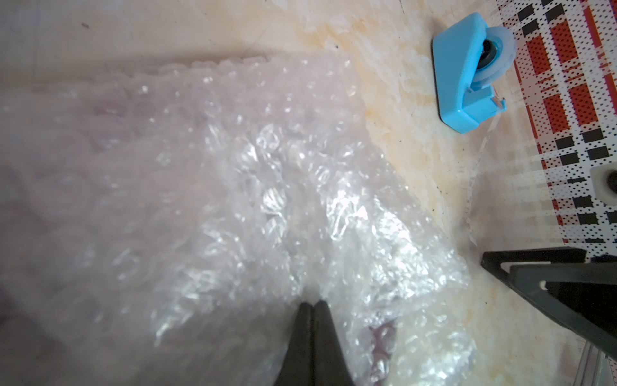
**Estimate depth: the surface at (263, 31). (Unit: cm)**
11.9

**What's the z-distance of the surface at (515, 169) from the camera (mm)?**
321

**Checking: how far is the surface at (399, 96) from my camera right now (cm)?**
18.5

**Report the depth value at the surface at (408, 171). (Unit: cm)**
17.5

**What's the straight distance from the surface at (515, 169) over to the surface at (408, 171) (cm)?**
26.9

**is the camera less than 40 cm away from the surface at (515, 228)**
Yes.

